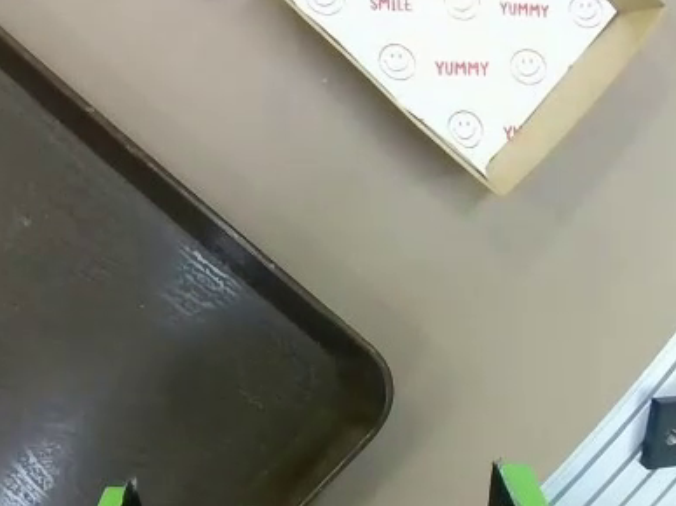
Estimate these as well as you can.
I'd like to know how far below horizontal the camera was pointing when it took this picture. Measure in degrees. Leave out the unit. 82
